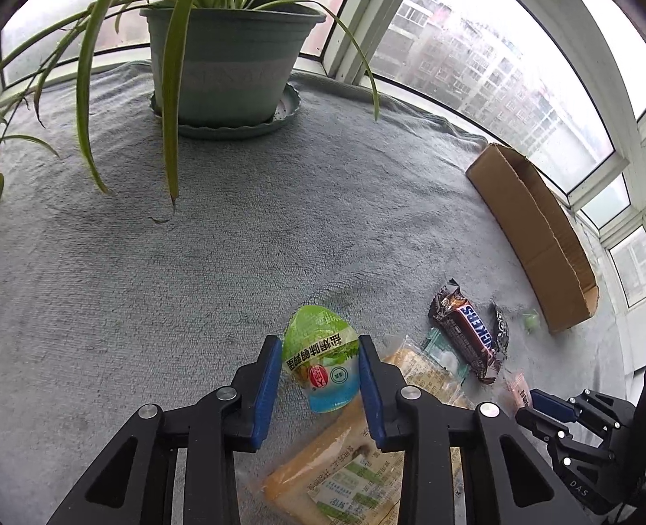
The actual distance between the green jelly cup at (319, 359) and the spot at pixel (322, 79) is close to 13.2 inches.
Seen from the camera, the green jelly cup at (319, 359) lies at a depth of 4.1 inches.
Relative to the camera, the spot at pixel (236, 359) sits at a depth of 4.9 inches.
Relative to the camera, the spot at pixel (233, 195) sits at a depth of 6.8 inches.
In the comparison between the spot at pixel (390, 421) and the spot at pixel (315, 138), the closer to the camera is the spot at pixel (390, 421).
distance from the spot at pixel (236, 359) to the spot at pixel (390, 421) is roughly 3.4 inches
